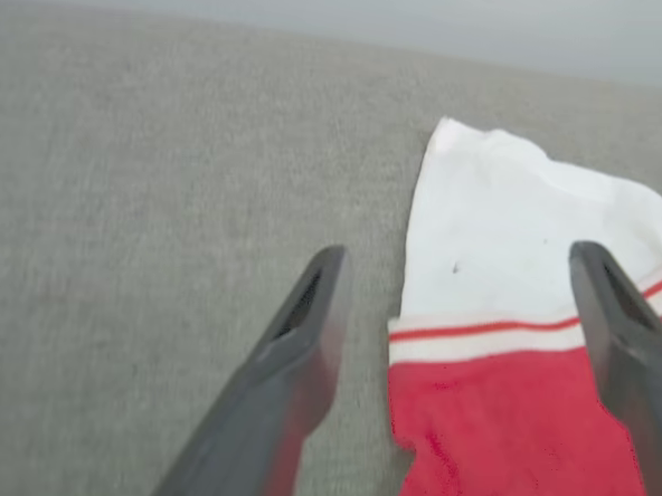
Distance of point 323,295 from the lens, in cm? ~9 centimeters.
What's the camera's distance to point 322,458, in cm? ~19 centimeters.
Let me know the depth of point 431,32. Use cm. ~50 centimeters.
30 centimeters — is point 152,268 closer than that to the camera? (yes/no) Yes.
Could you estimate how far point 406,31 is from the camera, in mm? ~498 millimeters.
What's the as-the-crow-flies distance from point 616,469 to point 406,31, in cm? ~42 centimeters.
